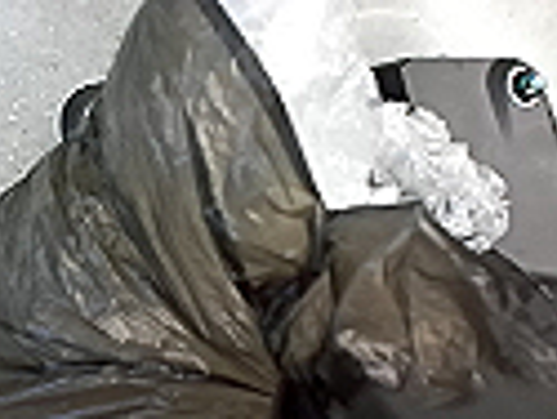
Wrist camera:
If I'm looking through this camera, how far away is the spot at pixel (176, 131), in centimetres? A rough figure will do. about 12 centimetres
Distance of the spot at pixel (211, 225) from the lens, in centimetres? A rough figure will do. about 12 centimetres
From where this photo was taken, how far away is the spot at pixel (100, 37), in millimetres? about 706 millimetres
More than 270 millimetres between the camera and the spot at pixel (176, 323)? no
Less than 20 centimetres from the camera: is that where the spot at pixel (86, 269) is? yes
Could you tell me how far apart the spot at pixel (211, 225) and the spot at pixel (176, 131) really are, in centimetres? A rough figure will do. about 3 centimetres
